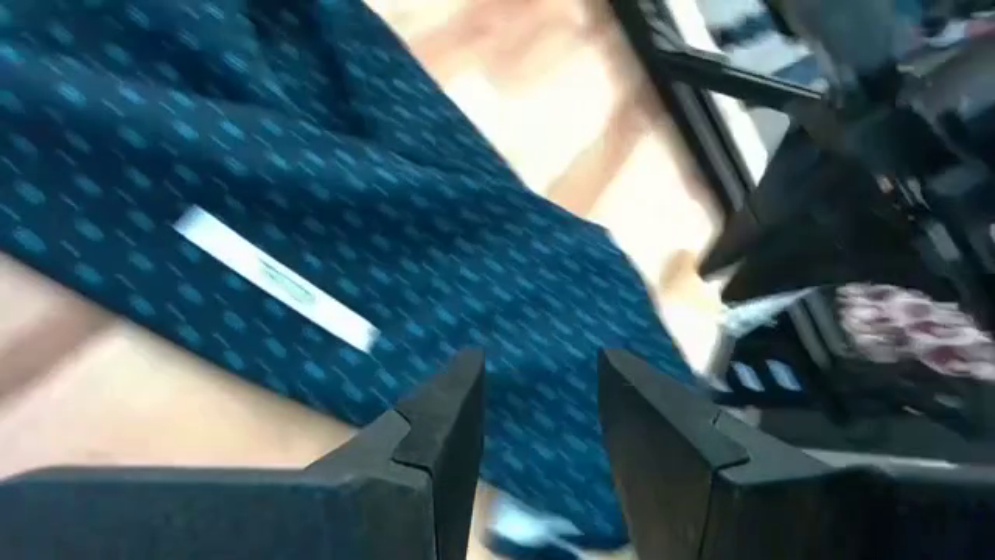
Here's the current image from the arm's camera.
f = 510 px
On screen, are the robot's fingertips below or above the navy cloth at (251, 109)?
below
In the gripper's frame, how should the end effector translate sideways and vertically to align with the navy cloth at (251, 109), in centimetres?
11 left, 5 up
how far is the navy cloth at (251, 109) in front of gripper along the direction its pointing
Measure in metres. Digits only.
0.12
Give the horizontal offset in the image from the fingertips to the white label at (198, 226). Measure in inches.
5 left
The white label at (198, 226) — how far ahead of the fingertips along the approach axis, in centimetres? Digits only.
9
